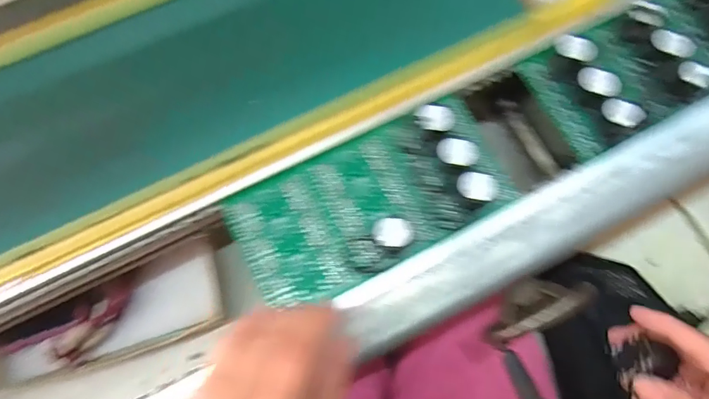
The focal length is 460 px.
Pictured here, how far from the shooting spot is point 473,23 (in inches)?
15.29

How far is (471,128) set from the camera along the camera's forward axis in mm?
359

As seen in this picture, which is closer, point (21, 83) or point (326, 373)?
point (326, 373)

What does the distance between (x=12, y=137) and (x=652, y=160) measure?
1.596 feet

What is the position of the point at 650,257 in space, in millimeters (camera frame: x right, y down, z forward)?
(369, 72, 554)

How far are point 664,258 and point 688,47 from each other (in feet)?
0.99

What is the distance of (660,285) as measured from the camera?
21.21 inches

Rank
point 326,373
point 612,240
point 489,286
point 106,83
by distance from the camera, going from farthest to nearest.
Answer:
point 612,240
point 106,83
point 489,286
point 326,373

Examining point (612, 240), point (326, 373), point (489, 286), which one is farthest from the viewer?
point (612, 240)

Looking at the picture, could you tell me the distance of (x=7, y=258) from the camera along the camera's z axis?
0.33 m

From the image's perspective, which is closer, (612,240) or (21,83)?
(21,83)

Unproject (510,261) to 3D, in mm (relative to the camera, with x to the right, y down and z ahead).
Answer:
(112, 45, 324)

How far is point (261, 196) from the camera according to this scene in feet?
1.16

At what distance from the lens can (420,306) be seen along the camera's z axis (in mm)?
317

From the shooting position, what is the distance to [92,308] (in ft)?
1.35

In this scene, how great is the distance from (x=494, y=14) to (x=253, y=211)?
0.846 feet

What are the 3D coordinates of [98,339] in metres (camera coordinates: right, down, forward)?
(-0.221, 0.121, 0.404)

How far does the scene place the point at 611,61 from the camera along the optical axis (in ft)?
1.23

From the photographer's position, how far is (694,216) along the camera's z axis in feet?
1.82

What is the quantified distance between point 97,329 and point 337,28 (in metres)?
0.33

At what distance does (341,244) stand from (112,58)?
0.23 m

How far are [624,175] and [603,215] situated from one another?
0.111ft
